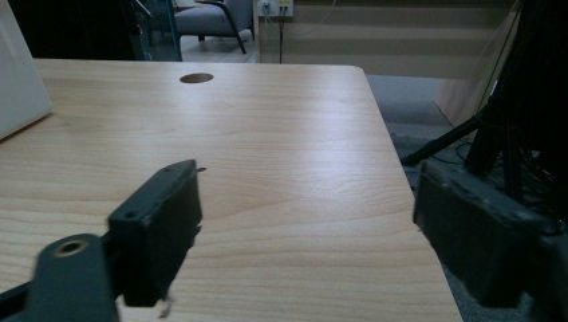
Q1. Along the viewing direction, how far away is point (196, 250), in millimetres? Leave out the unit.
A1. 168

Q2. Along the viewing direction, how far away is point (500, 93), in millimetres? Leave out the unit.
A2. 869

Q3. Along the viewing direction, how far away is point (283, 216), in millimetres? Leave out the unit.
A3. 191

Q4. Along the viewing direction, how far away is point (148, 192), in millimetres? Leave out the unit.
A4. 75

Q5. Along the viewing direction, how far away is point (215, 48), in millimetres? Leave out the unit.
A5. 3238

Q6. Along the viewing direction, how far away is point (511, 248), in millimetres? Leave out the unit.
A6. 61

